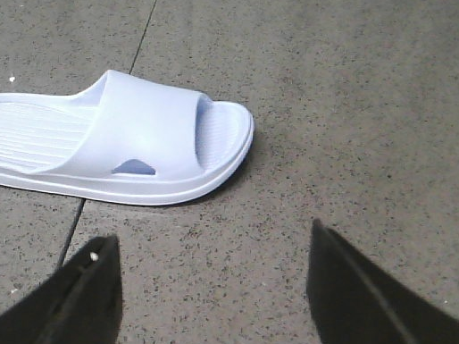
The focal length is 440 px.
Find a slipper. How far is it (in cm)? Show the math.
Location: (132, 141)
Opposite edges: (90, 197), (109, 70)
Apparent size = sqrt((109 - 90)^2 + (197 - 70)^2) = 128 px
True size: about 9.9 cm
Depth = focal length * true size / apparent size = 440 * 9.9 / 128 = 34.0 cm
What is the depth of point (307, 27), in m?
0.520
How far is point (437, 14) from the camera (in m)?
0.551
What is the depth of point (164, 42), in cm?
48.8
